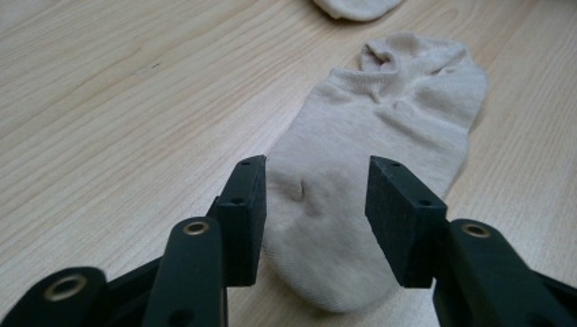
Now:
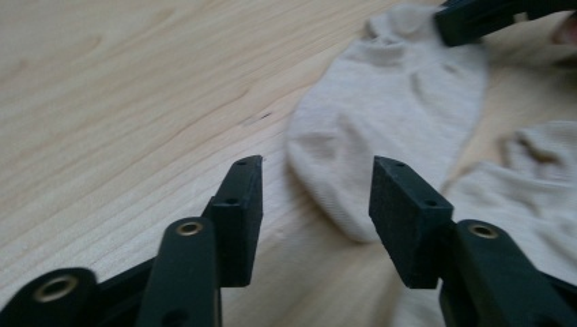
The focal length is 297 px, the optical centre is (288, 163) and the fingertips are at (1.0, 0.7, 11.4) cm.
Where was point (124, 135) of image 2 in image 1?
[24, 96]
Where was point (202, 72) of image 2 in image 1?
[97, 39]
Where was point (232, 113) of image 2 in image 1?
[125, 67]
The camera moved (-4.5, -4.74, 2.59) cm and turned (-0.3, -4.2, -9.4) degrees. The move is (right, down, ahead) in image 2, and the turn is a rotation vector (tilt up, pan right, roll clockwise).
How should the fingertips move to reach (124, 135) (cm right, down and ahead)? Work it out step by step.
In image 1: (24, 96)
Lens distortion: small
Without the rotation = (24, 96) rotated by (0.3, 4.2, 9.4) degrees = (74, 60)
Disparity in y = 60 - 135 = -75 px
Pixels from centre = 60 - 163 = -103 px
Depth = (focal length * move down - pixels from centre * move ahead) / disparity = (297 * (-4.74) - (-103) * 2.59) / (-75) = (-1407.78 - (-266.77)) / (-75) = -1141.01 / (-75) = 15.2 cm
Right of the camera = (x - centre x) * depth / focal length = (124 - 288) * 15.2 / 297 = -8.4 cm
Down from the camera = (y - centre y) * depth / focal length = (135 - 163) * 15.2 / 297 = -1.4 cm
Offset = (right, down, depth) - fingertips = (-8.4, -1.4, 15.2) - (1.0, 0.7, 11.4) = (-9.4, -2.1, 3.8) cm
Between the fingers? no
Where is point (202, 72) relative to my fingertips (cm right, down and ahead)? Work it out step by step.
In image 1: (97, 39)
Lens distortion: small
Without the rotation = (97, 39) rotated by (0.3, 4.2, 9.4) degrees = (148, 15)
Disparity in y = 15 - 72 = -57 px
Pixels from centre = 15 - 163 = -148 px
Depth = (focal length * move down - pixels from centre * move ahead) / disparity = (297 * (-4.74) - (-148) * 2.59) / (-57) = (-1407.78 - (-383.32)) / (-57) = -1024.46 / (-57) = 18.0 cm
Right of the camera = (x - centre x) * depth / focal length = (202 - 288) * 18.0 / 297 = -5.2 cm
Down from the camera = (y - centre y) * depth / focal length = (72 - 163) * 18.0 / 297 = -5.5 cm
Offset = (right, down, depth) - fingertips = (-5.2, -5.5, 18.0) - (1.0, 0.7, 11.4) = (-6.2, -6.2, 6.6) cm
Between the fingers? no
